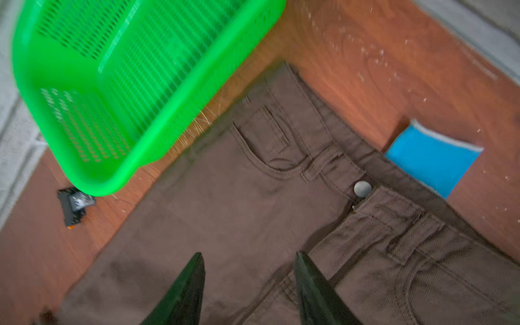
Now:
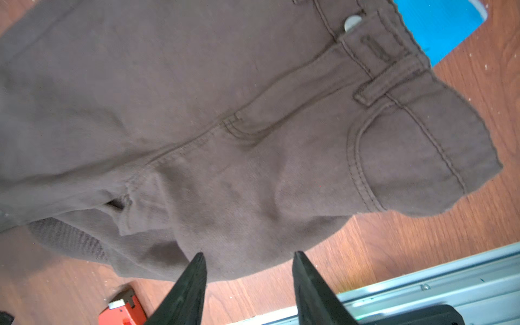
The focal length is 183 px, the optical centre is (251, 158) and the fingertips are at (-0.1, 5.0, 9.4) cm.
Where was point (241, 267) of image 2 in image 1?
out of view
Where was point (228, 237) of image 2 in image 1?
out of view
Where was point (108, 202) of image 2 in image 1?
out of view
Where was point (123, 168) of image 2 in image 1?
out of view
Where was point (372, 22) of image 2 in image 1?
[379, 196]
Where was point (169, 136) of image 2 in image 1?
[240, 300]
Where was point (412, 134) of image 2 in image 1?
[458, 291]
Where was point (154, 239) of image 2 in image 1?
out of view
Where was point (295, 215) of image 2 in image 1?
out of view
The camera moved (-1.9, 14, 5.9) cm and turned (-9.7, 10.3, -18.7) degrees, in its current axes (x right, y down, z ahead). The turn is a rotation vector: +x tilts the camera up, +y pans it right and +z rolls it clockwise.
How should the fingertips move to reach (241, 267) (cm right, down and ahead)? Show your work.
In image 1: out of view, so can't triangulate
Depth by eye ~ 17.8 cm
Right of the camera ~ -0.9 cm
Down from the camera ~ 9.9 cm
Offset = (right, down, depth) - fingertips = (-0.9, 9.9, 17.8) - (-0.1, 5.0, 9.4) = (-0.8, 4.9, 8.4) cm
Between the fingers? no
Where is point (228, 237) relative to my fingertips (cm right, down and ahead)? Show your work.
In image 1: out of view, so can't triangulate
Depth by eye ~ 17.4 cm
Right of the camera ~ -2.2 cm
Down from the camera ~ 7.0 cm
Offset = (right, down, depth) - fingertips = (-2.2, 7.0, 17.4) - (-0.1, 5.0, 9.4) = (-2.1, 2.0, 8.0) cm
Between the fingers? no
